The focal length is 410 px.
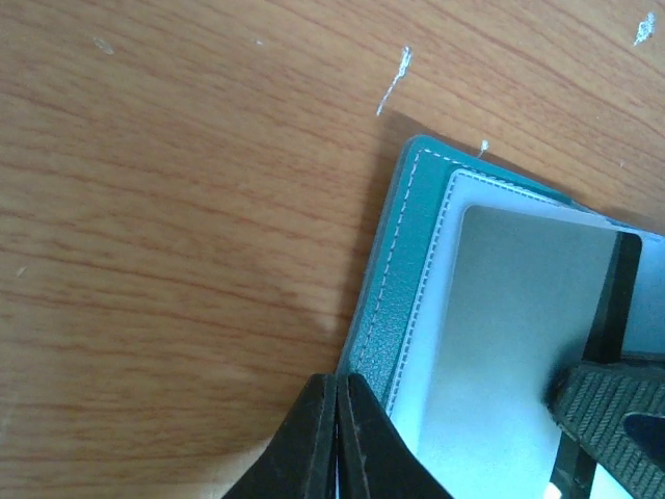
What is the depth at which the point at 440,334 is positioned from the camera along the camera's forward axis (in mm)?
103

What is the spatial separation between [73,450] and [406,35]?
0.12 metres

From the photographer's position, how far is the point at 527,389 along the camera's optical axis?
114 mm

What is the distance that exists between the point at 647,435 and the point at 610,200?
0.234 ft

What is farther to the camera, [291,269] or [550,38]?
[550,38]

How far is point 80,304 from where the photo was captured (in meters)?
0.08

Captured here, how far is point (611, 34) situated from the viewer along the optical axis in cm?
12.5

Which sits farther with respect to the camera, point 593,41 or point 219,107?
point 593,41

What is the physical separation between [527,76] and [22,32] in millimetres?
118

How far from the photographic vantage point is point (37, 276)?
73mm

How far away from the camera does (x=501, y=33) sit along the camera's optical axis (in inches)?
4.29

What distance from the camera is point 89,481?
0.08m

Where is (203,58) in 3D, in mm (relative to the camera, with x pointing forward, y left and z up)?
(81, 25, 39)

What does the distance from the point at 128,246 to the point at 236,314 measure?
26 millimetres

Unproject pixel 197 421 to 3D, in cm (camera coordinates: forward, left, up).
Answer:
(8.7, 2.8, -3.7)

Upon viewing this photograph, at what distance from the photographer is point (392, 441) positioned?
0.06 metres

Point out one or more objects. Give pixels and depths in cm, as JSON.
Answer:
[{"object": "pale grey plastic credit card", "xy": [520, 312], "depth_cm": 11.0}]

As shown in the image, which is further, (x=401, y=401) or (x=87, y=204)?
(x=401, y=401)
